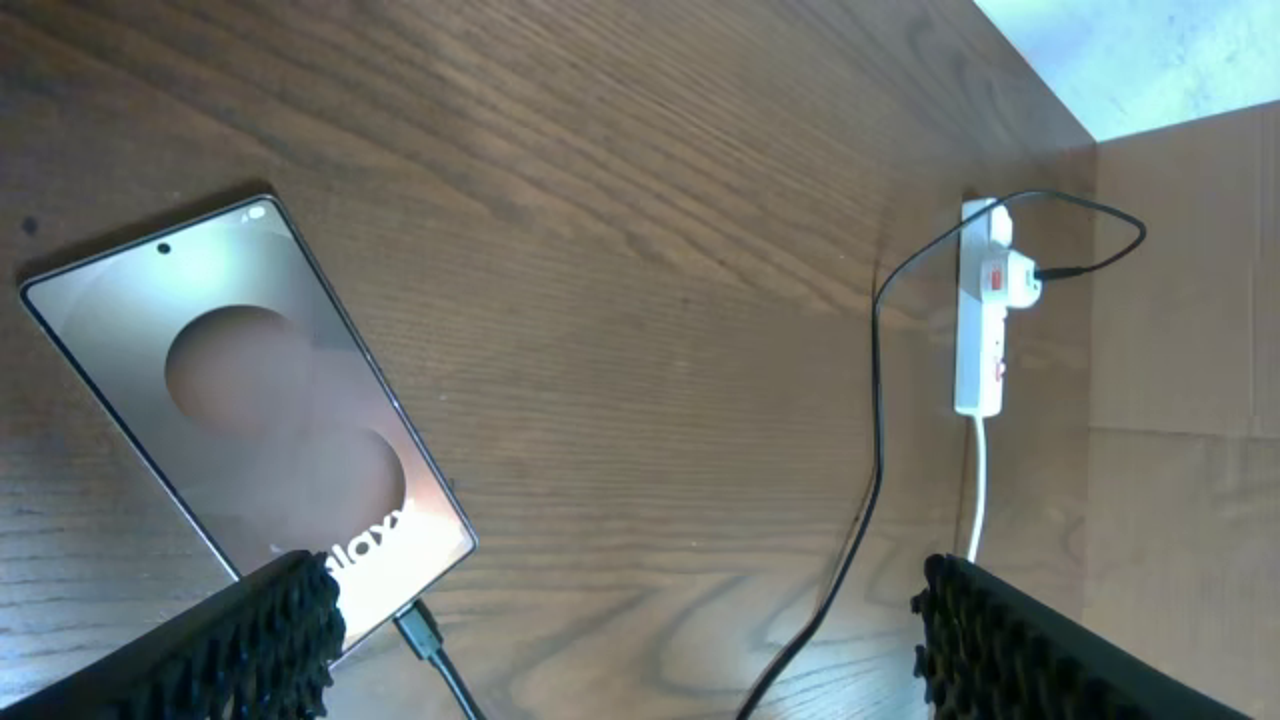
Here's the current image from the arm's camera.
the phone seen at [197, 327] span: 16 centimetres.
